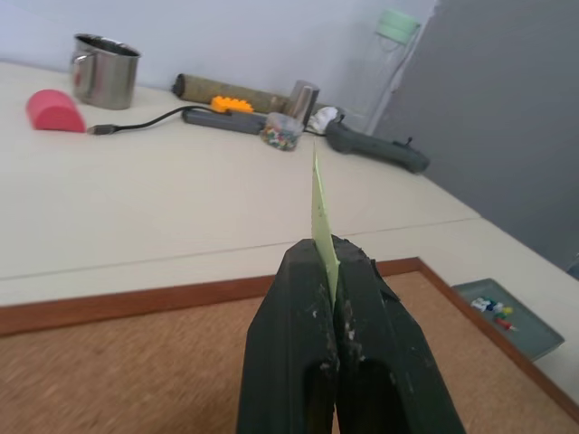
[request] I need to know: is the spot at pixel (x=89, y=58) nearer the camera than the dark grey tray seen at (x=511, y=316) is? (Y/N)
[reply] N.
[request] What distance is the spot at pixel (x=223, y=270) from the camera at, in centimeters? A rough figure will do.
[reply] 29
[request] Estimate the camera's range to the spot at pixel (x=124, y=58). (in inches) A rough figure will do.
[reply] 18
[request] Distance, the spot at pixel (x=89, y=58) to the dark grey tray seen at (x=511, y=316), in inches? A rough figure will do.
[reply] 23
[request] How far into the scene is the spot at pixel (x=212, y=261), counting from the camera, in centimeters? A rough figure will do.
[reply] 29
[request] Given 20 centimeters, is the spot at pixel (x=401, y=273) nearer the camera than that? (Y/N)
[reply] N.
